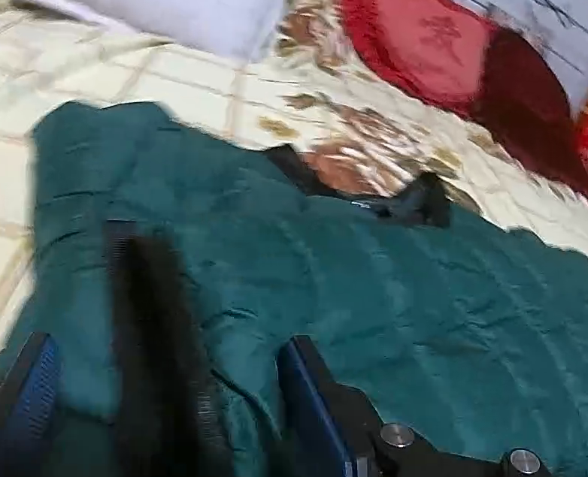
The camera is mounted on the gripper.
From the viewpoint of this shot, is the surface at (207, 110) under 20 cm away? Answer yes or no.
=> no
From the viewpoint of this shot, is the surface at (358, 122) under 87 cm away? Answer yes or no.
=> yes
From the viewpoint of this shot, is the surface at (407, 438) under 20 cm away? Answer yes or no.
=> yes
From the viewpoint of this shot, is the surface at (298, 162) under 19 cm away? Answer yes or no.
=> no
